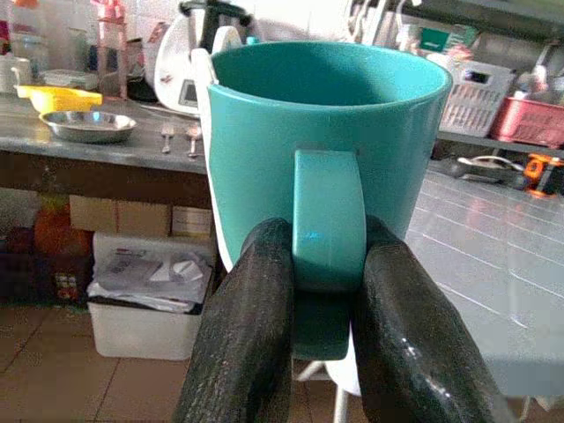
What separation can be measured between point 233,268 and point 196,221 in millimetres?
1174

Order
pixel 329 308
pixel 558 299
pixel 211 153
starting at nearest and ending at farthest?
pixel 329 308
pixel 211 153
pixel 558 299

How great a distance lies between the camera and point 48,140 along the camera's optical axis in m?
0.597

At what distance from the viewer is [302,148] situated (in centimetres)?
8.7

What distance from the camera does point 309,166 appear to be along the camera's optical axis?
0.083m

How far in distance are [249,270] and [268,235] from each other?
0.013 meters

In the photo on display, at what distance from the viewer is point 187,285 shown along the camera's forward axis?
1.026 meters

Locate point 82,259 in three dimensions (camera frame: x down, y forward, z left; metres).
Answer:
(0.179, 1.204, 0.674)

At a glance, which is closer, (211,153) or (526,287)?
(211,153)

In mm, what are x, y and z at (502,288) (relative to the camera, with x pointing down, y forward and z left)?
(88, 379, -237)

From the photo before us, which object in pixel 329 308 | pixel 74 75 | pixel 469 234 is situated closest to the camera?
pixel 329 308

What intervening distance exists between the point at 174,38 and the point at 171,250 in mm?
636

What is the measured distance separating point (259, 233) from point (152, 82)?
1.190 metres

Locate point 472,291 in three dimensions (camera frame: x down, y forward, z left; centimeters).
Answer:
(8.6, 36.1, -19.5)

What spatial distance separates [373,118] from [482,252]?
0.455 metres

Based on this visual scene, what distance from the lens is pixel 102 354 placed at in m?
1.089

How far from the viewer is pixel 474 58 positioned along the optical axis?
1302 mm

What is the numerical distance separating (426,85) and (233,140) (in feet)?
0.270

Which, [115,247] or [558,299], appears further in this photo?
[115,247]

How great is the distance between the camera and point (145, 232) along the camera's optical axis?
1.169m

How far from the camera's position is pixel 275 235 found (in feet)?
0.259

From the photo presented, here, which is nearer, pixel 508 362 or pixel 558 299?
pixel 508 362

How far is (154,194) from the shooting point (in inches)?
25.93
